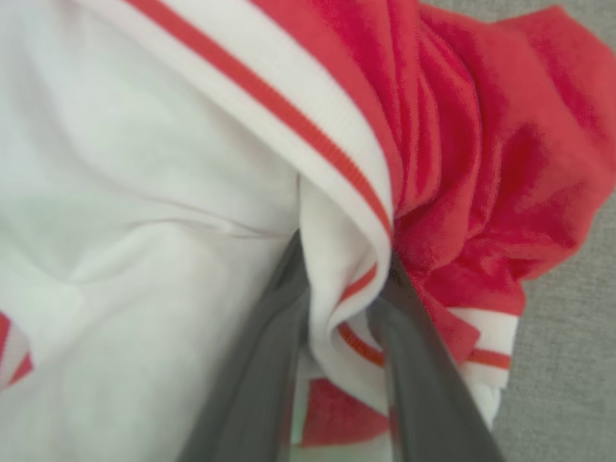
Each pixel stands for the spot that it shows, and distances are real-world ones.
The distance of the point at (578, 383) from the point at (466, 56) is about 9.1 centimeters.
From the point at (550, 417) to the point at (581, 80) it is 8.8 centimeters.
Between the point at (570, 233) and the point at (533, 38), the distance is 4.8 centimeters.
